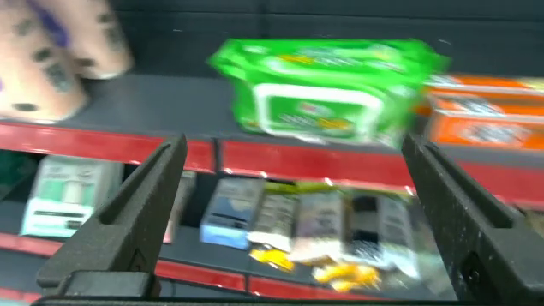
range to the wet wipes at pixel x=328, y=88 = 263 mm
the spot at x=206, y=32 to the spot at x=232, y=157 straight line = 333 mm
